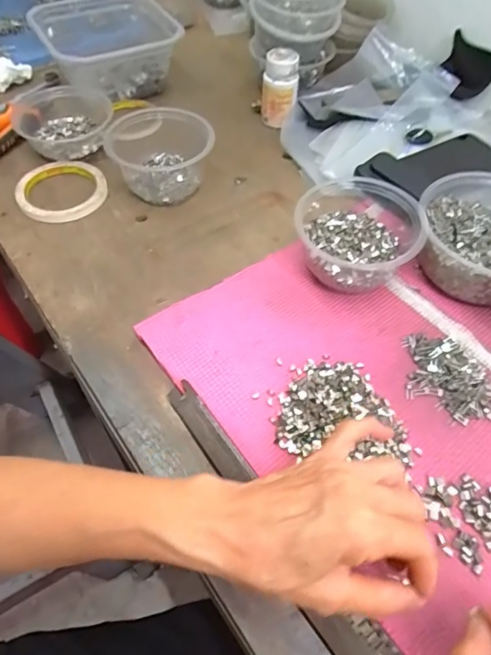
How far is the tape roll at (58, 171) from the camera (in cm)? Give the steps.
Endpoints: (15, 201), (107, 183)
Physical size ~ 10.5 cm
Apparent size = sqrt((107 - 15)**2 + (201 - 183)**2) = 94 px
Focal length ~ 480 px
Distance from the camera = focal length * physical size / apparent size = 480 * 10.5 / 94 = 53.6 cm
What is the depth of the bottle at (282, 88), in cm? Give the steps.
Endpoints: (283, 47), (277, 128)
Physical size ~ 10.3 cm
Apparent size = sqrt((283 - 277)**2 + (128 - 47)**2) = 81 px
Distance from the camera = focal length * physical size / apparent size = 480 * 10.3 / 81 = 61.0 cm
